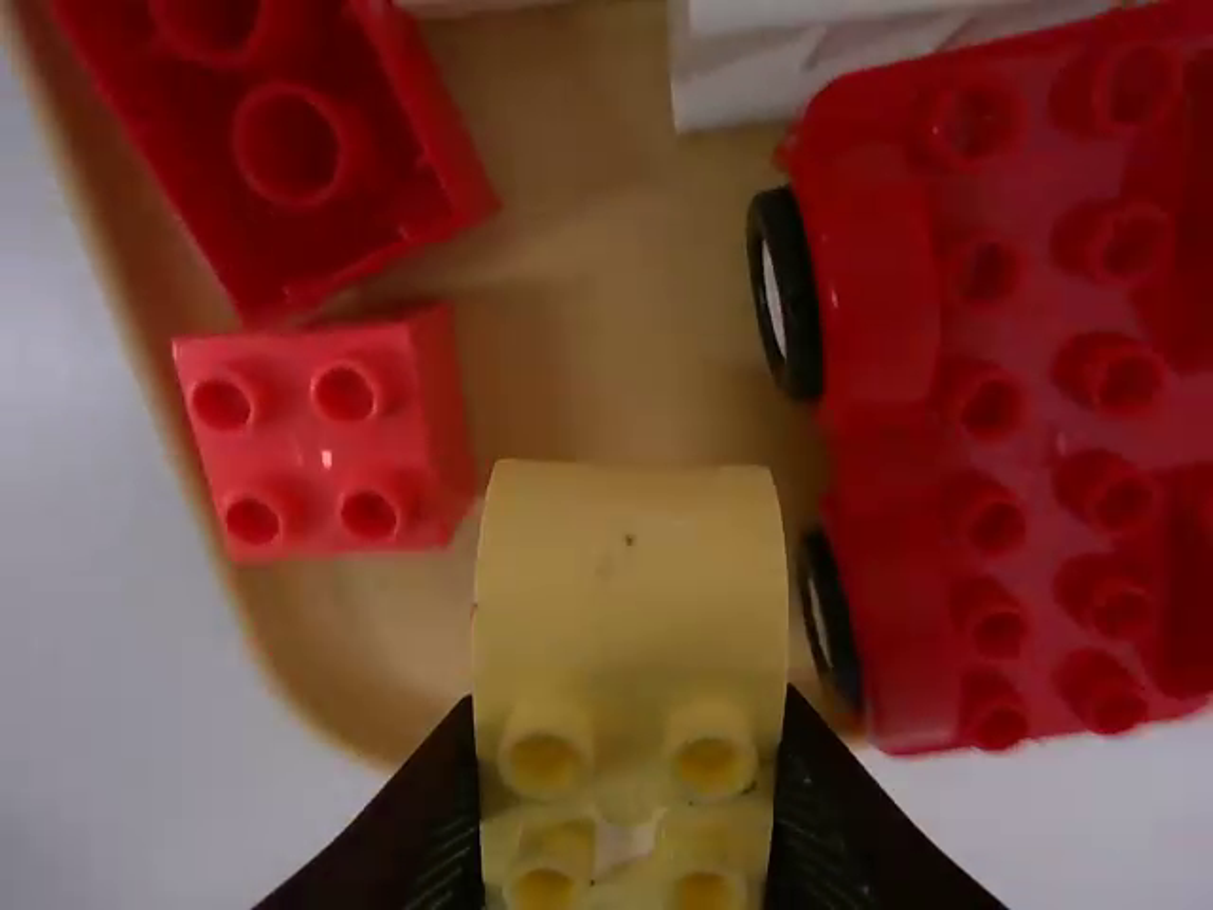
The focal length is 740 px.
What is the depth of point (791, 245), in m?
0.082
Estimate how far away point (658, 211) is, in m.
0.107
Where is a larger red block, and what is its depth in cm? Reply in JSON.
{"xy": [306, 154], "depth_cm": 8.9}
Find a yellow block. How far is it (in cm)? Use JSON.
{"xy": [630, 615], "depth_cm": 7.3}
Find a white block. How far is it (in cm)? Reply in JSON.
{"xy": [872, 42], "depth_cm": 8.3}
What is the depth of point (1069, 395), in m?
0.086
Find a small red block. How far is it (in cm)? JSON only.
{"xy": [313, 433], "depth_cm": 9.8}
